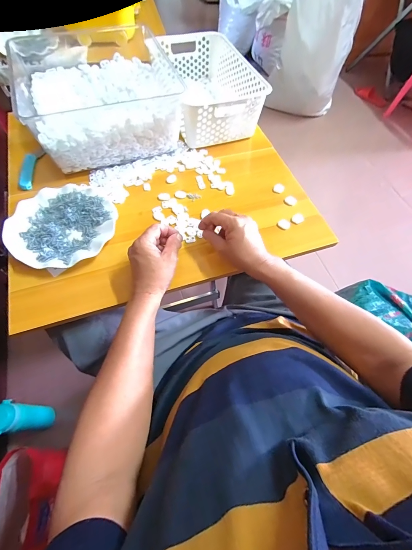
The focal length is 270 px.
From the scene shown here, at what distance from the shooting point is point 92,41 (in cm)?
82.7

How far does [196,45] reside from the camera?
695 millimetres

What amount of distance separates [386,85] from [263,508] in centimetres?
232.4

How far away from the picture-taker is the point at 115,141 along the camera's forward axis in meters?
0.528

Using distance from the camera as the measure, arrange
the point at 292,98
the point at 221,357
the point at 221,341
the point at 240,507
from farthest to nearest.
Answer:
the point at 292,98
the point at 221,341
the point at 221,357
the point at 240,507

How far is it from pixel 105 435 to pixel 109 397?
3.9 cm

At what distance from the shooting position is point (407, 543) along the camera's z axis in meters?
0.129

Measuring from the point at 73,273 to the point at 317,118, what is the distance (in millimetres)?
1777

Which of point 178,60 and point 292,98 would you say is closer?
point 178,60

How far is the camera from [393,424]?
224 mm

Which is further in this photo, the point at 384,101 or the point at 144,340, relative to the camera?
the point at 384,101

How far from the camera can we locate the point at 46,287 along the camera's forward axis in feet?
1.440

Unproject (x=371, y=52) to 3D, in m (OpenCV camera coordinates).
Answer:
(1.117, -1.497, 1.789)

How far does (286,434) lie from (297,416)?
2.6 centimetres

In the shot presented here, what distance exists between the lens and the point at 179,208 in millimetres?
537

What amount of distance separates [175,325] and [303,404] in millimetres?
268

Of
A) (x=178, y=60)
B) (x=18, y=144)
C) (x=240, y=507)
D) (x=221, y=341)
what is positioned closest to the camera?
(x=240, y=507)

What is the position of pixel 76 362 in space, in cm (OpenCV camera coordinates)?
(-22.4, 15.1, 45.9)

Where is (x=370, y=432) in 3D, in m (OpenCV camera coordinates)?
(0.135, 0.128, 0.217)

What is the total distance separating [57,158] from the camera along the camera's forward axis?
1.678ft

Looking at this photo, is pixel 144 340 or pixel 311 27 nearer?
pixel 144 340

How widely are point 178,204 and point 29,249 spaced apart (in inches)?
11.04

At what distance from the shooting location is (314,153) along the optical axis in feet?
5.843
